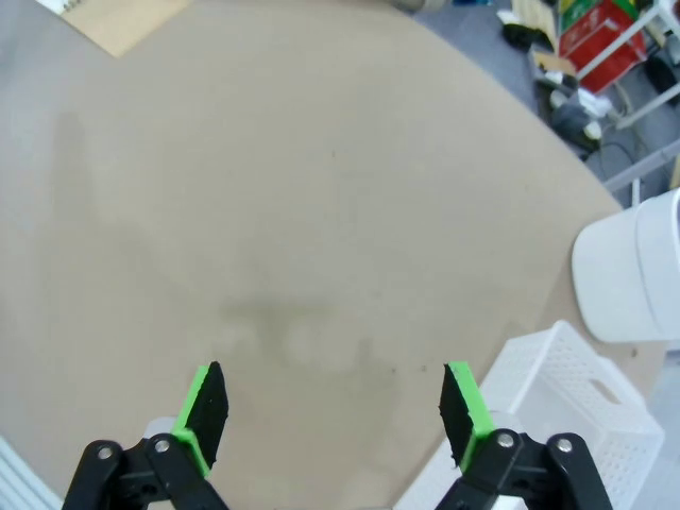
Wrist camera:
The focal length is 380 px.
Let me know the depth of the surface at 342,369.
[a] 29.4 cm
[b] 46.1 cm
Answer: a
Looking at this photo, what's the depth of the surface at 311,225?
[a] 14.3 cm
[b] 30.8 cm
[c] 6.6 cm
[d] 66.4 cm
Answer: b
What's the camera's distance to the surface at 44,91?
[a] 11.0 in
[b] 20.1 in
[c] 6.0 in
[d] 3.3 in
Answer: a
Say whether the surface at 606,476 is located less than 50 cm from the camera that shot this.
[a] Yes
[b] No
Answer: a
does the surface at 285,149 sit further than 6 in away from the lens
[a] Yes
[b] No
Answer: a
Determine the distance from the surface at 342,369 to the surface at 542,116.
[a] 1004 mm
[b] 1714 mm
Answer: b
